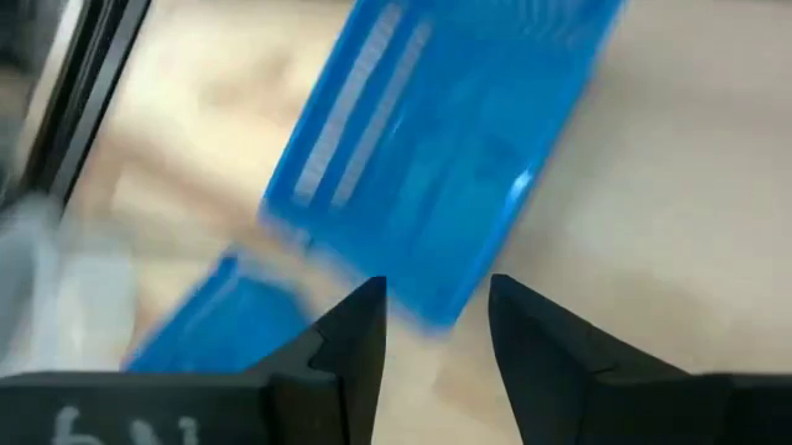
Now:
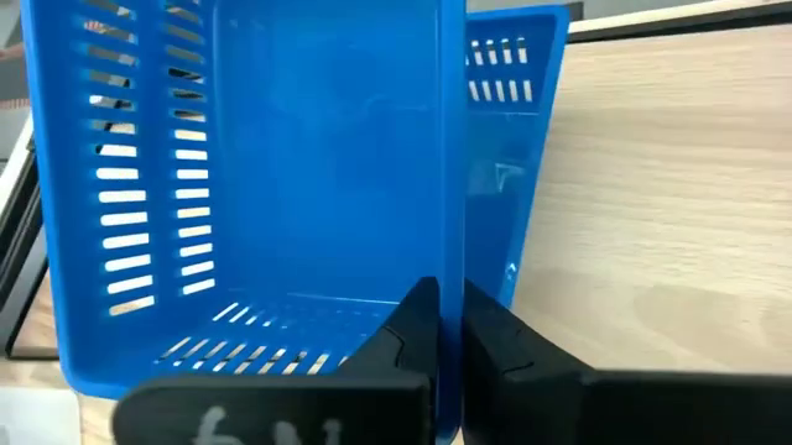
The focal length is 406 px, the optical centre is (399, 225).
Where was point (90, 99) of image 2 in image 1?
out of view
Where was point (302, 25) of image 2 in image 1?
out of view
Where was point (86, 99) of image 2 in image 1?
out of view
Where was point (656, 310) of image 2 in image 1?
[657, 280]
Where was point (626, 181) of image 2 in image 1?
[682, 143]
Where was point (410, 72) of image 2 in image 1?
out of view
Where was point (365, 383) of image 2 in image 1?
on the gripper
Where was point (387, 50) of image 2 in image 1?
out of view
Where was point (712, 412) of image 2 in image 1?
on the gripper
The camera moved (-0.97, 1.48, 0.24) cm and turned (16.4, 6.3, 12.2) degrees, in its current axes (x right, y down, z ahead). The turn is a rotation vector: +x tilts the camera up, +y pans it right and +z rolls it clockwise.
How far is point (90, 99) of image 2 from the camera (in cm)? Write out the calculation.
Match in image 1: out of view, so can't triangulate
Depth by eye ~ 13.3 cm
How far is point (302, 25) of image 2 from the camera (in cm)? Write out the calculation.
Match in image 1: out of view, so can't triangulate
Depth by eye ~ 16.0 cm
